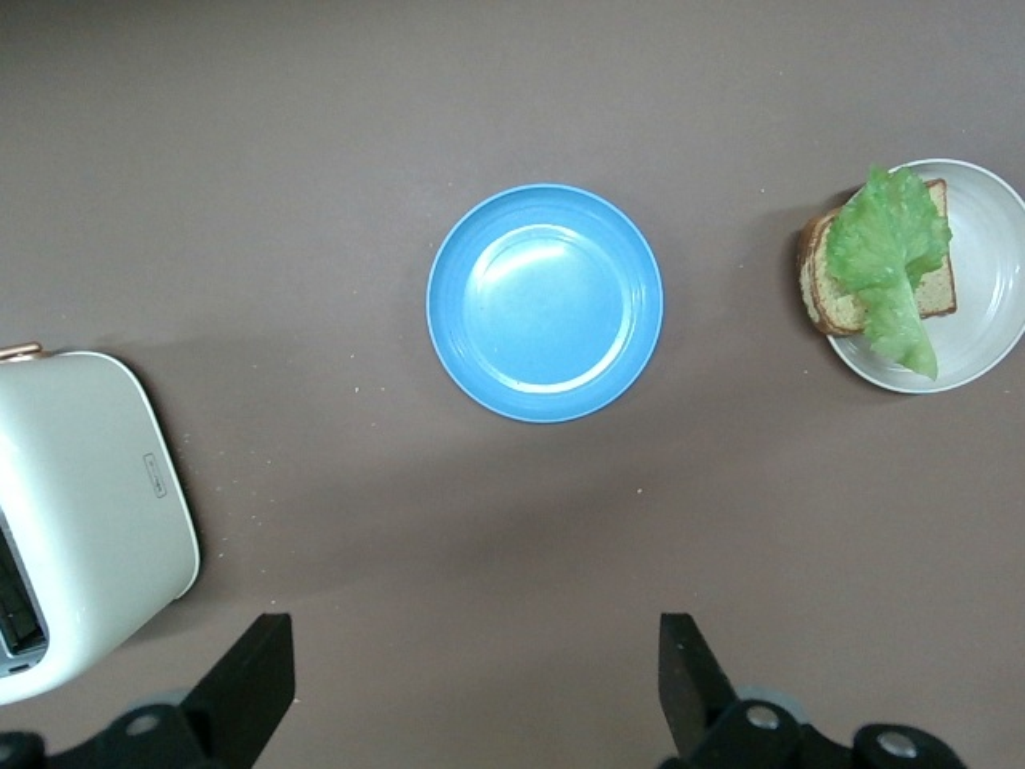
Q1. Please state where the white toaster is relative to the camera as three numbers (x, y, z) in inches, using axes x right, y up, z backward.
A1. [-11.4, -4.2, -16.8]

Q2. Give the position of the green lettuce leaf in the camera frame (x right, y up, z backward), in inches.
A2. [11.4, 4.7, -18.9]

